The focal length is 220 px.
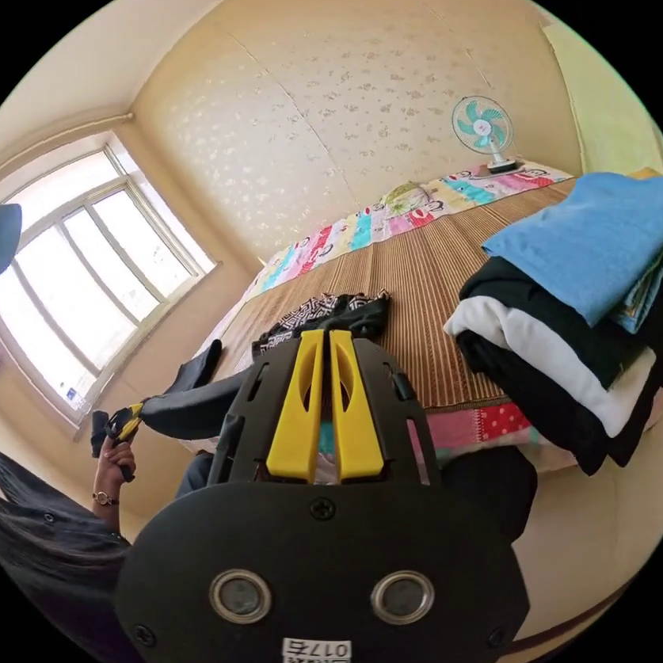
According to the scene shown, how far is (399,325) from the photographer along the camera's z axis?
54.3 cm

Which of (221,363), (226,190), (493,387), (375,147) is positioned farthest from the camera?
(226,190)

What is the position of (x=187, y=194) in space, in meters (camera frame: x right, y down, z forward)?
(-1.512, -1.474, 1.815)

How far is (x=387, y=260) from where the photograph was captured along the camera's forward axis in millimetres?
848

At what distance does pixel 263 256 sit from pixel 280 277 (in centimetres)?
94.0

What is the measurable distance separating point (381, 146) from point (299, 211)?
2.888 feet

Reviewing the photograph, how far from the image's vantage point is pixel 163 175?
1.58 meters

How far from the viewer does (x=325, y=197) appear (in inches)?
65.71

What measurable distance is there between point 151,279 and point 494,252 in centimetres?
236.5

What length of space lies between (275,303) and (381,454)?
112.1cm

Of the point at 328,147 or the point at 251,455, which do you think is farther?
the point at 328,147

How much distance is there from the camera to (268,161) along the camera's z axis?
1.52 m

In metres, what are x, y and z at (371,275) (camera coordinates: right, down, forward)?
(0.148, -0.210, 0.812)

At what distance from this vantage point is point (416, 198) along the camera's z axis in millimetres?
1183

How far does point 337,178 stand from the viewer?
154.2cm

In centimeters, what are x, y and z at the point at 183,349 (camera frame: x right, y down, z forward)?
(-122.7, 14.3, 159.9)

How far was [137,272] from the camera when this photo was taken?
1482mm

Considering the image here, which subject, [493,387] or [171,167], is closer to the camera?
[493,387]

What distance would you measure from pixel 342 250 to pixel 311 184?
91.6 centimetres

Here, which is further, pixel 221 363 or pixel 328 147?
pixel 328 147

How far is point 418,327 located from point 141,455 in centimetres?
183.6

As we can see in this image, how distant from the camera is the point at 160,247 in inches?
68.54

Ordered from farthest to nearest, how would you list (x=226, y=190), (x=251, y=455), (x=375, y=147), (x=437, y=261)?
(x=226, y=190), (x=375, y=147), (x=437, y=261), (x=251, y=455)
